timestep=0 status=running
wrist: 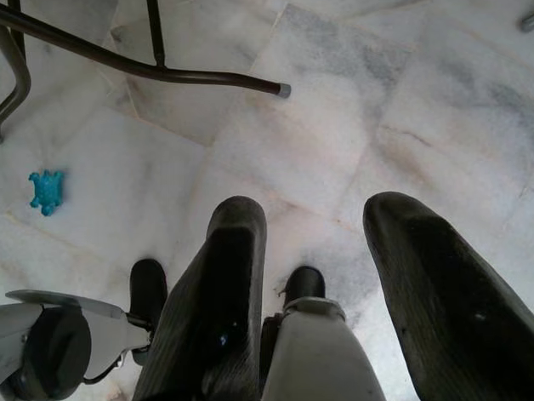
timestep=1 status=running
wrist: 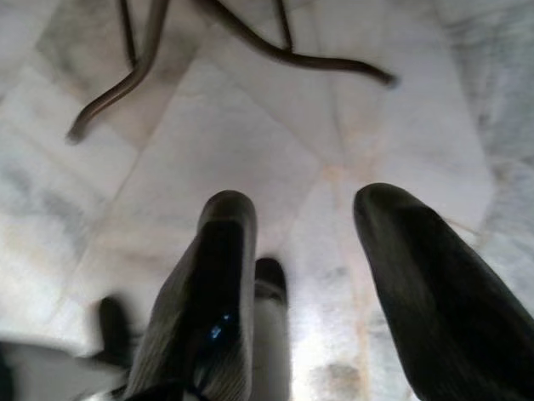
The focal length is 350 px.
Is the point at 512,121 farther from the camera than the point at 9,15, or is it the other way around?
the point at 9,15

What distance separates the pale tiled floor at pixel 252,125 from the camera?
~65.6 centimeters

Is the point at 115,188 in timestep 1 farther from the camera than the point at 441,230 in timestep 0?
yes

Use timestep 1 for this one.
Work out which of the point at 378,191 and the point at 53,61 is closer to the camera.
the point at 378,191

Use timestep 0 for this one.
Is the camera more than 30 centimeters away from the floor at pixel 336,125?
yes

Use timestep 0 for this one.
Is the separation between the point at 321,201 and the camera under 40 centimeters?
no

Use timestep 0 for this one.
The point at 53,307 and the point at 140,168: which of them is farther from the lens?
the point at 140,168

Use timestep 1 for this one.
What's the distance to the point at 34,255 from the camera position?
~65.0 centimeters

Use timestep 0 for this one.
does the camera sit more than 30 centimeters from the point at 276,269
yes

